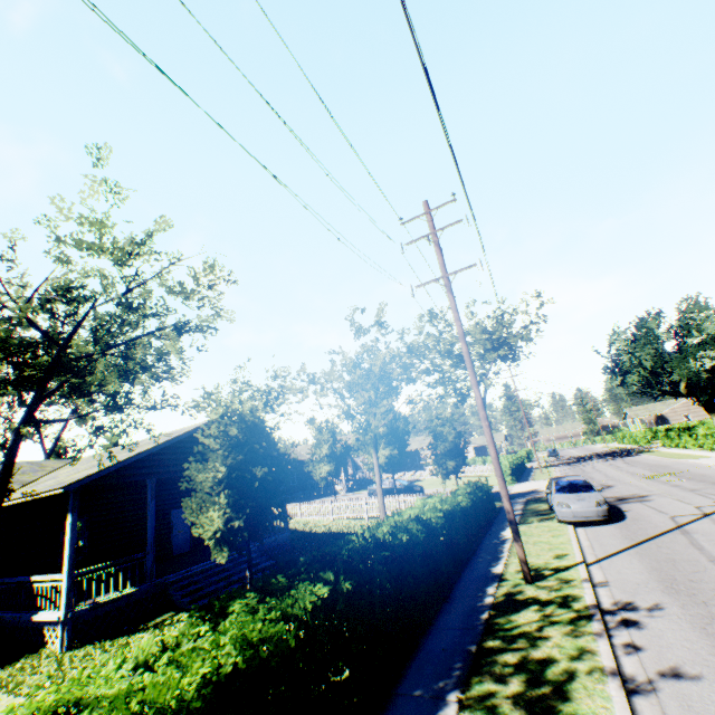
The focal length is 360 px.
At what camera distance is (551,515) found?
16453 mm

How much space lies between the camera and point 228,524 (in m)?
9.94

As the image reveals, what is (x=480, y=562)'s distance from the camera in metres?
11.4

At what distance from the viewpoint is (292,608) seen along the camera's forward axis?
4906 mm

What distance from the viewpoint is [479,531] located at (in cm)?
1547

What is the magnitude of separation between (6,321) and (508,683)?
9.36 meters

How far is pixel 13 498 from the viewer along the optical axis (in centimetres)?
1134

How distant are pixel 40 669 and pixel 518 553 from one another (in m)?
12.5

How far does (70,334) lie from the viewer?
20.7ft

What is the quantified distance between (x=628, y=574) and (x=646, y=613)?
2.26 m

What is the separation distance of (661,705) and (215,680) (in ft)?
18.4

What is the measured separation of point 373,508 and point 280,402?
146 ft

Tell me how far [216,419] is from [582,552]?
1203 cm

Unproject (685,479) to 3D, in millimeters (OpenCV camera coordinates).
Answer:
(18344, 6844, 20000)

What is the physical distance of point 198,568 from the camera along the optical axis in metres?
13.7

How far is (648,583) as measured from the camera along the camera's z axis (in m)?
8.12

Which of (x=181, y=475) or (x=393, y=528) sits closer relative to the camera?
(x=393, y=528)

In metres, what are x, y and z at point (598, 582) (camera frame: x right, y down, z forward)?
(5.84, 5.46, 8.67)

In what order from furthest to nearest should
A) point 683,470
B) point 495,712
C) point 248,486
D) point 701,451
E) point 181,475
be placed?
point 701,451 > point 683,470 > point 181,475 > point 248,486 > point 495,712

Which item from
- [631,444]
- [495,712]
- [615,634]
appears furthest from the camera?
[631,444]

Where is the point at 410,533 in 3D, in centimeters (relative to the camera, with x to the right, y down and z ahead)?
(135, 447, 909)

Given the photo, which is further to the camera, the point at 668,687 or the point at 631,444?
the point at 631,444
